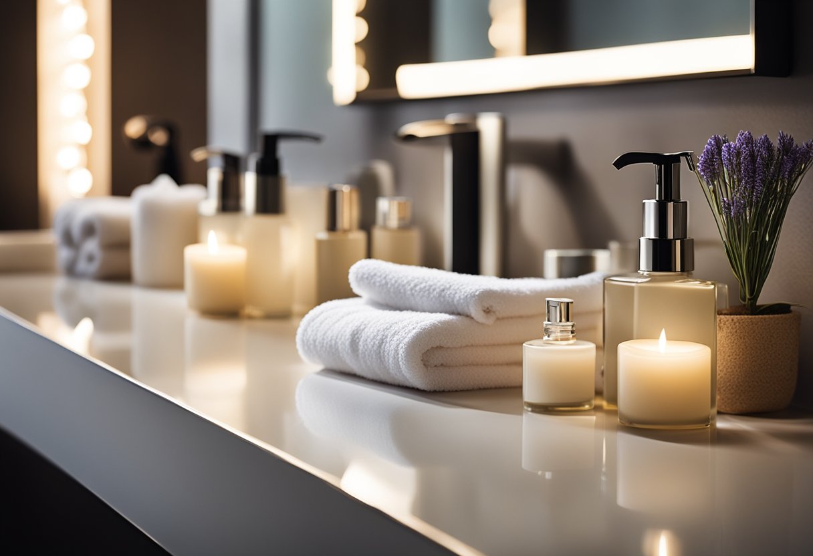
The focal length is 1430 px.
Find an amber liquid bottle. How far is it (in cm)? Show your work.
Pixel: (659, 281)
Edges: (623, 420), (666, 154)
Apparent size = √((666 - 623)² + (420 - 154)²) = 269 px
True size ≈ 18.1 cm
Distance = focal length · true size / apparent size = 1430 · 18.1 / 269 = 96.2 cm
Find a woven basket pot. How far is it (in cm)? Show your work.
Pixel: (756, 361)
Edges: (748, 412), (763, 315)
Apparent size = √((763 - 748)² + (412 - 315)²) = 98 px
True size ≈ 6.8 cm
Distance = focal length · true size / apparent size = 1430 · 6.8 / 98 = 99.2 cm
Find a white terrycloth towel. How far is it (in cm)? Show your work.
Pixel: (416, 345)
Edges: (297, 335), (594, 335)
Apparent size = 594 - 297 = 297 px
True size ≈ 21.9 cm
Distance = focal length · true size / apparent size = 1430 · 21.9 / 297 = 105.4 cm
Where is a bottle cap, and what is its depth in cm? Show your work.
Pixel: (663, 215)
Edges: (657, 154), (670, 270)
Apparent size = √((670 - 657)² + (270 - 154)²) = 117 px
True size ≈ 7.9 cm
Distance = focal length · true size / apparent size = 1430 · 7.9 / 117 = 96.6 cm
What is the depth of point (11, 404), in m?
1.35
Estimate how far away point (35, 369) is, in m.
1.29
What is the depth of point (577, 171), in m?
1.26
